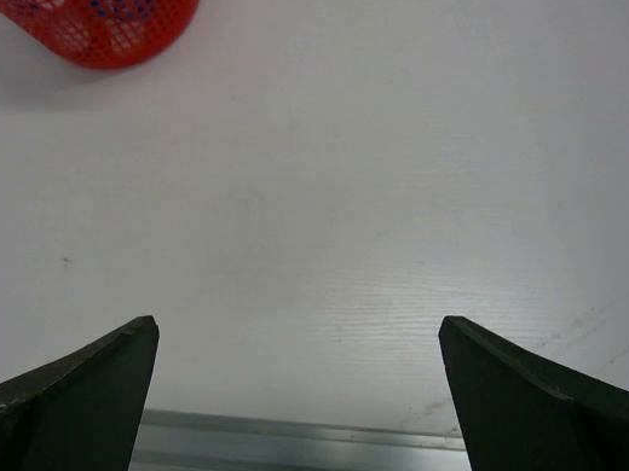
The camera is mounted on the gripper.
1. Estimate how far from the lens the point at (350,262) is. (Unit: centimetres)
37.6
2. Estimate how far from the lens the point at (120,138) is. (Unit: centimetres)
42.9
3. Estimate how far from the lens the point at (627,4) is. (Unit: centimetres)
41.1
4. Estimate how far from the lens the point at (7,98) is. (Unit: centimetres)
45.5
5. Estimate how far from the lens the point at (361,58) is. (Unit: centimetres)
42.4
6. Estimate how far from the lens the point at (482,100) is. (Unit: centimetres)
40.1
